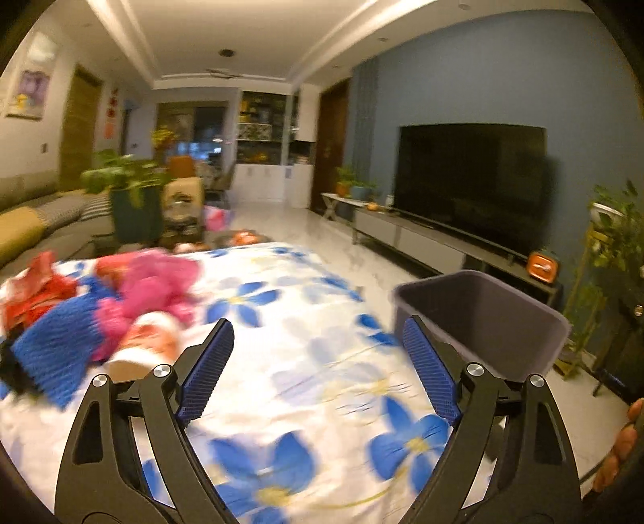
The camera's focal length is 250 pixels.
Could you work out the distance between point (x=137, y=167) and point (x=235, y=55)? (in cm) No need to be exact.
About 382 cm.

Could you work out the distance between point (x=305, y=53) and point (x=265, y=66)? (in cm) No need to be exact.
About 89 cm.

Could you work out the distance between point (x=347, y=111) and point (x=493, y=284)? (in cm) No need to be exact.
About 353 cm.

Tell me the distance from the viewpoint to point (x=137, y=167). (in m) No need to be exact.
I'd say 0.46 m.

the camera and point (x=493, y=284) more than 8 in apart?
yep

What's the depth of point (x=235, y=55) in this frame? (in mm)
The depth is 2716 mm.

